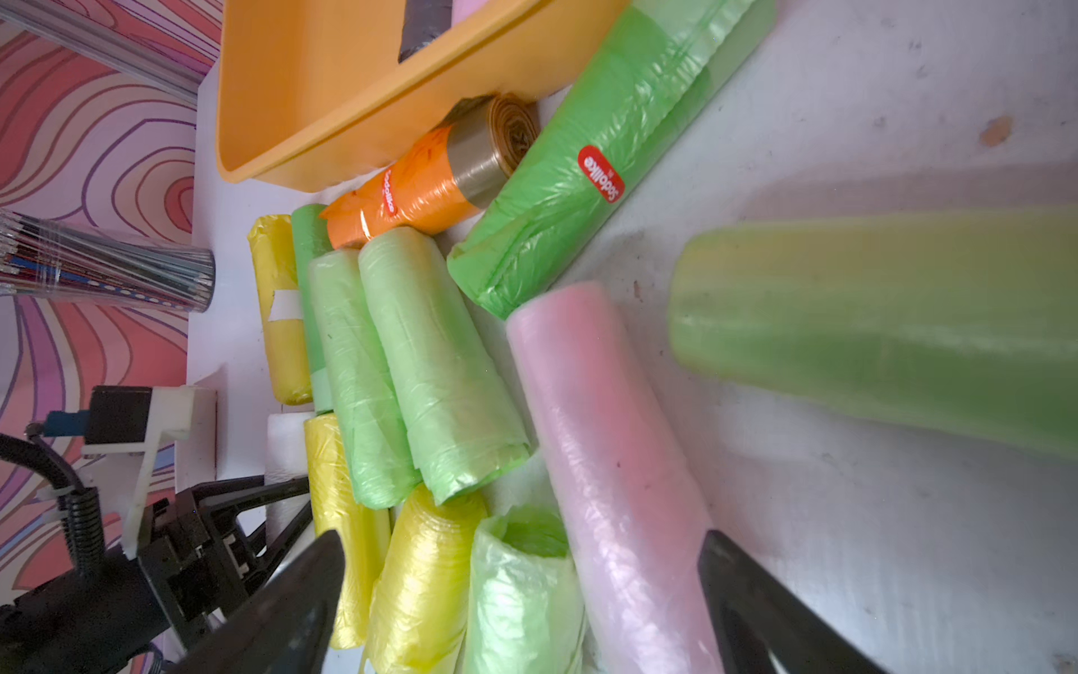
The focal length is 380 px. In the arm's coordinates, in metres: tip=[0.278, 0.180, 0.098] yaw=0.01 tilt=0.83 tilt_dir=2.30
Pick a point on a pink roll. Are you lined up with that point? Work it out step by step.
Pink roll: pixel (612, 455)
Spot straight below the gripper: (596, 508)
Error right in the picture ≈ 0.005 m
Error up in the picture ≈ 0.017 m
Picture right, in the arm's axes = (cos(yaw), sin(yaw)) = (cos(0.01), sin(0.01)) = (1.000, 0.010)
Picture up, in the arm's axes = (-sin(yaw), cos(yaw)) = (-0.010, 1.000)
Move = error right × picture right + error up × picture up = 0.005 × (1.000, 0.010) + 0.017 × (-0.010, 1.000) = (0.005, 0.017) m
New position = tip + move = (0.278, 0.180) + (0.005, 0.017) = (0.283, 0.197) m
Length of the move = √(0.005² + 0.017²) = 0.018 m
Lined up (within 0.02 m)? 0.018 < 0.02, so yes
